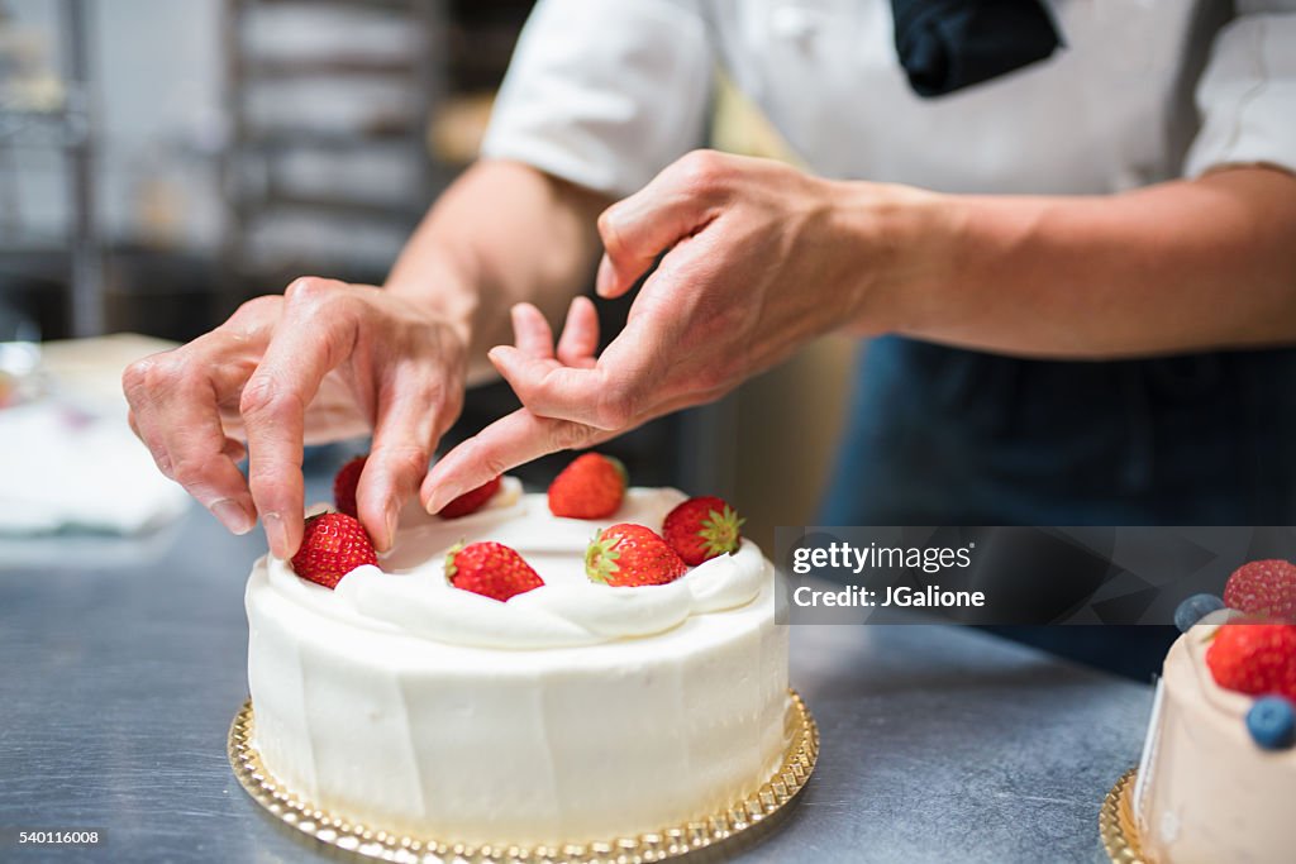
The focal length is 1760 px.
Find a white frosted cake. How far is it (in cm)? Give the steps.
Location: (519, 685)
Edge pixels: (251, 685), (787, 685)
Apparent size = 787 - 251 = 536 px
Real size ~ 17.6 cm
Depth = focal length * real size / apparent size = 1760 * 17.6 / 536 = 57.8 cm
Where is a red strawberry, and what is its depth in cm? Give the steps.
Location: (632, 557)
Edge pixels: (585, 552), (687, 564)
Apparent size = sqrt((687 - 585)**2 + (564 - 552)**2) = 103 px
Real size ~ 3.6 cm
Depth = focal length * real size / apparent size = 1760 * 3.6 / 103 = 61.5 cm
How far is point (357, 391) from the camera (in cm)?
71.3
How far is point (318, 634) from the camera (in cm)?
58.5
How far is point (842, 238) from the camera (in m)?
0.679
